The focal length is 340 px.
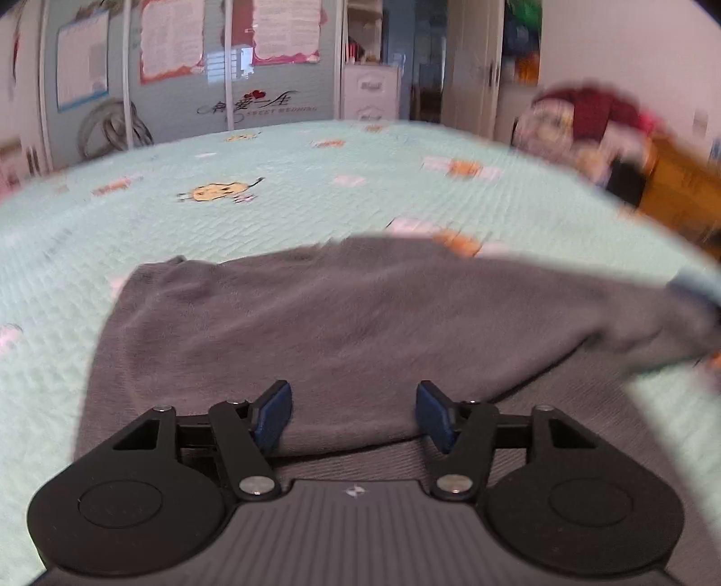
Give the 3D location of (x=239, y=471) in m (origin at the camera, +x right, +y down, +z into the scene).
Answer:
(-0.027, 0.037, 0.065)

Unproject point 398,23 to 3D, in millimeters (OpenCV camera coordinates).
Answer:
(487, -3399, 2944)

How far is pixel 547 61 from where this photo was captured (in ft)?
4.983

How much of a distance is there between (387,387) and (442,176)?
48.5 cm

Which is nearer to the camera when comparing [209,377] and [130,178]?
[209,377]

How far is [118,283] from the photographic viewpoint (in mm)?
254

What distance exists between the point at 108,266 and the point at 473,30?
9.348ft

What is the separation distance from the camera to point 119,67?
1.248 meters

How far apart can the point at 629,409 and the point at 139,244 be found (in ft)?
1.529

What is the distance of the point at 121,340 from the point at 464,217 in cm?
37.9

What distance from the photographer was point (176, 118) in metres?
1.602

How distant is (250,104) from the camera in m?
1.697

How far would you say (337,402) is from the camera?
158 millimetres

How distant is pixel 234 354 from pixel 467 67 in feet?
9.355

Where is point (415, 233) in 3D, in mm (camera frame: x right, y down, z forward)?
(60, -75, 342)

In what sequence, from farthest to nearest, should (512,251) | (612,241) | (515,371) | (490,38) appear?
(490,38) → (612,241) → (512,251) → (515,371)

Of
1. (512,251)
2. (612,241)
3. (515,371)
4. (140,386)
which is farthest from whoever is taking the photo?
(612,241)

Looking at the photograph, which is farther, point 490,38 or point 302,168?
point 490,38

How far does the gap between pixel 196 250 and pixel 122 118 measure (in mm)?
2067

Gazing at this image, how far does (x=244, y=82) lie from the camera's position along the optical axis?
1.604m

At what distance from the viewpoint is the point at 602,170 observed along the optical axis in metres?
0.917

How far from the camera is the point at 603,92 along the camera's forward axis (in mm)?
936

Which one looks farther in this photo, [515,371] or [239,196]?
[239,196]
